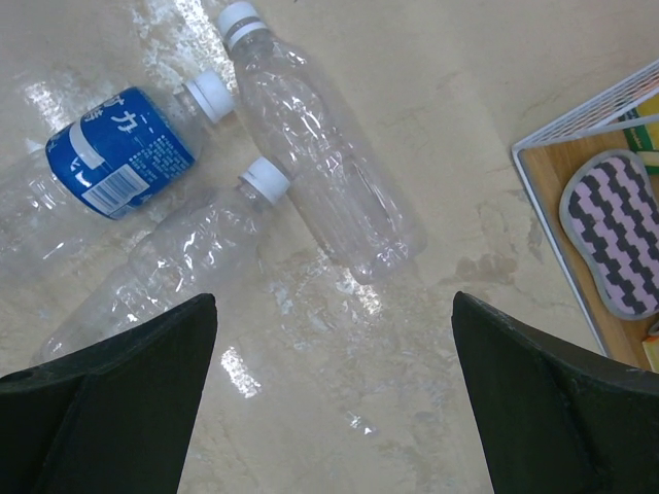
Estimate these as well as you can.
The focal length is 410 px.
### How far off is the surface at column 325, row 220 from whoever took this picture? Answer in metres. Return JSON.
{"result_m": 0.281}

### i need the depth for the surface at column 3, row 362
Answer in metres. Return JSON.
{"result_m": 0.302}

### Estimate depth: the surface at column 209, row 470. Answer in metres. Return JSON.
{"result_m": 0.338}

### Give me the depth of the surface at column 411, row 147. Answer in metres. Return JSON.
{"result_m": 0.335}

### What distance separates the surface at column 196, row 360 from the camera? Answer in metres. Return JSON.
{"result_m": 0.128}

### What's the z-distance of the surface at column 210, row 60 from the camera? Answer in metres. Return JSON.
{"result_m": 0.302}

### Tell me how far it is between the surface at column 325, row 220 and the surface at column 209, row 470. Answer in metres. Return JSON.
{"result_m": 0.236}

### Tell me the distance from the viewpoint to the surface at column 375, row 283. Answer in metres. Return JSON.
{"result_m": 0.343}

